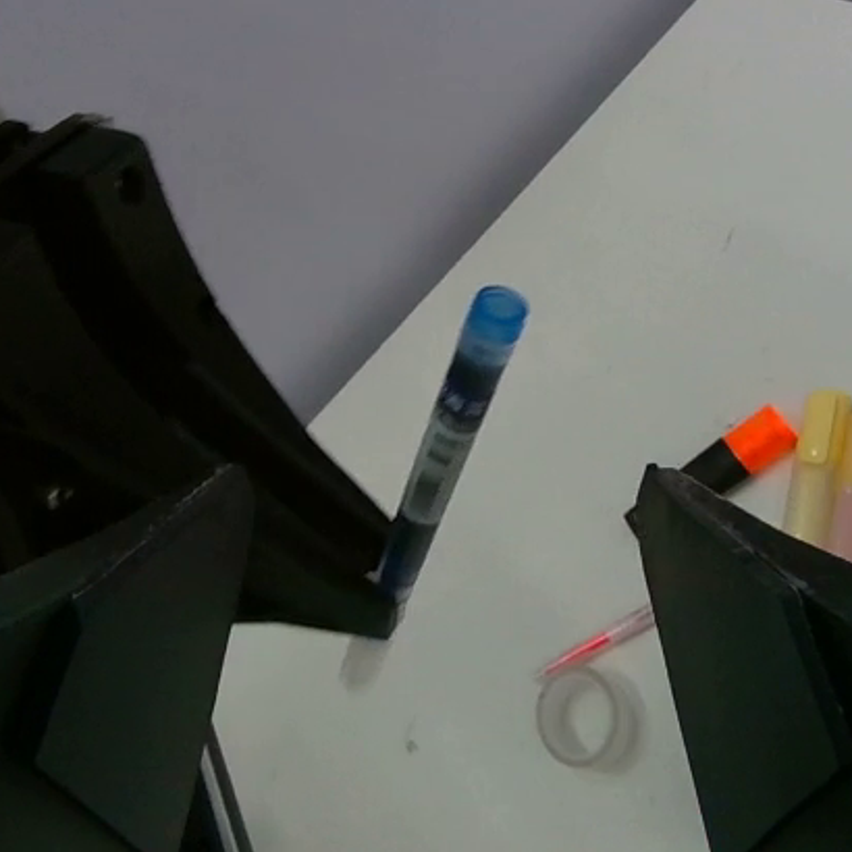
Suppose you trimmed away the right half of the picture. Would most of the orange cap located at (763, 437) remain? no
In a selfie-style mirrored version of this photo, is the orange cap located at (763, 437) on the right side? no
